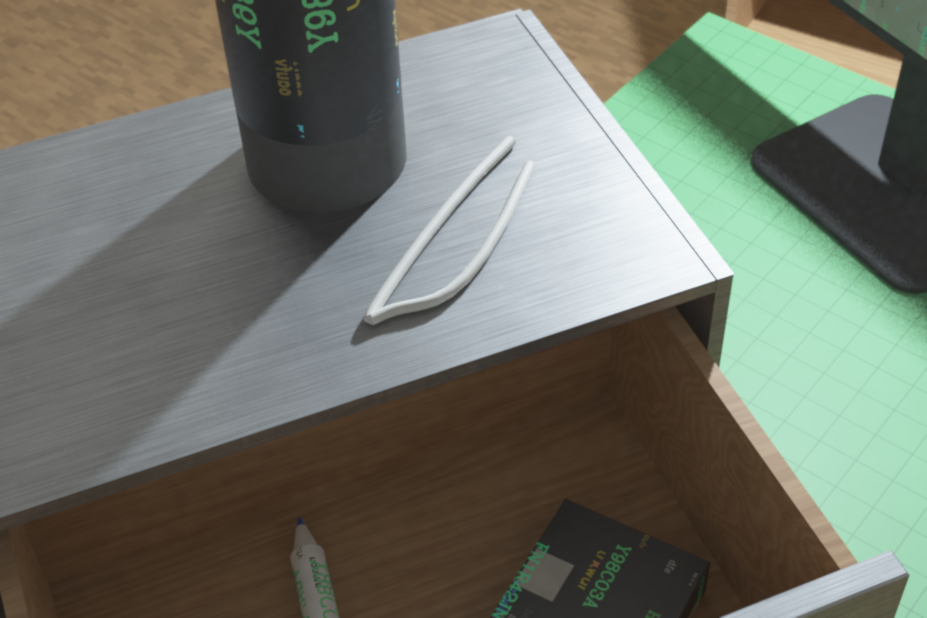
[INFO] the spot at [824, 127] distance to camera: 4.4 ft.
[INFO] measured depth of the spot at [919, 306]: 3.9 ft.
[INFO] measured depth of the spot at [673, 81]: 4.6 ft.
[INFO] range the spot at [795, 146] to the spot at [140, 433]: 2.9 ft.
[INFO] distance camera to the spot at [795, 146]: 4.3 ft.
[INFO] the spot at [895, 149] camera distance: 4.2 ft.
[INFO] measured distance the spot at [673, 81] to the spot at [165, 100]: 4.1 ft.
[INFO] the spot at [165, 100] depth (from camera): 7.9 ft.
